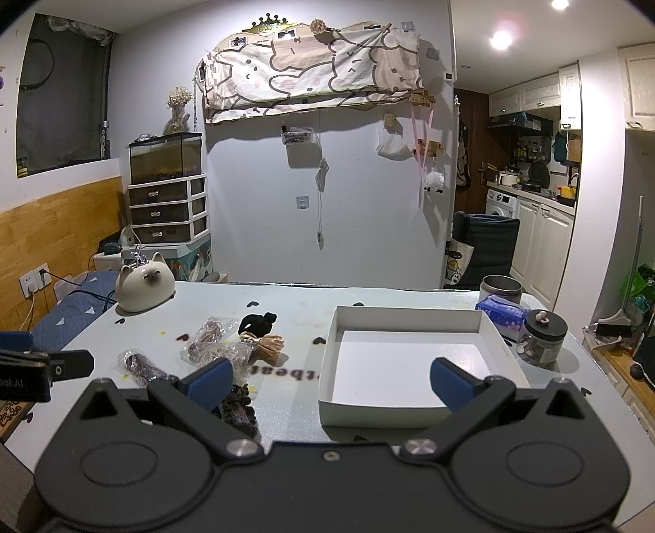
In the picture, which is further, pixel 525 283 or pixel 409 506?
pixel 525 283

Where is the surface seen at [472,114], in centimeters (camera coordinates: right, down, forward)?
(160.6, -197.6, 287.2)

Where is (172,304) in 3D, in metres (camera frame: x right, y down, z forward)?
(-0.432, 0.051, 0.736)

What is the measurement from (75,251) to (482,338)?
5.310ft

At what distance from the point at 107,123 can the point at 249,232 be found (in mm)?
1107

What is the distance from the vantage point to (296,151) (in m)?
1.268

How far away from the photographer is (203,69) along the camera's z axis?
1.079 metres

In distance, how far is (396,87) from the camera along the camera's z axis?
3.515 feet

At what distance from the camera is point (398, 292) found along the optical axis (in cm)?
80.9

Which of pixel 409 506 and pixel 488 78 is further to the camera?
pixel 488 78

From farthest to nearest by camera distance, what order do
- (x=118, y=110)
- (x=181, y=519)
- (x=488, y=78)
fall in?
(x=488, y=78)
(x=118, y=110)
(x=181, y=519)

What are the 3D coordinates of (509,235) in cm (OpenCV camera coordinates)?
(91.7, -25.9, 139.2)

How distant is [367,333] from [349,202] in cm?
86.2

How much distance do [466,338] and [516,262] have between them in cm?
241.6

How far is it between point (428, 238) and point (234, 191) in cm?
95.0

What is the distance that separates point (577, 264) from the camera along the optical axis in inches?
61.23

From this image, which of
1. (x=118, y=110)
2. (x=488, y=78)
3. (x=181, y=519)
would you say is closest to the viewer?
(x=181, y=519)

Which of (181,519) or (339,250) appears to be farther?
(339,250)

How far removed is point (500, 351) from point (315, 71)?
1252 mm

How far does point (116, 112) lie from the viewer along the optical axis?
1.169 m

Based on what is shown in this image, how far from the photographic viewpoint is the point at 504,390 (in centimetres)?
7.5

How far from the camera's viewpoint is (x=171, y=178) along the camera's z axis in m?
1.136

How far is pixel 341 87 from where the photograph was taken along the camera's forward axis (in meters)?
1.094
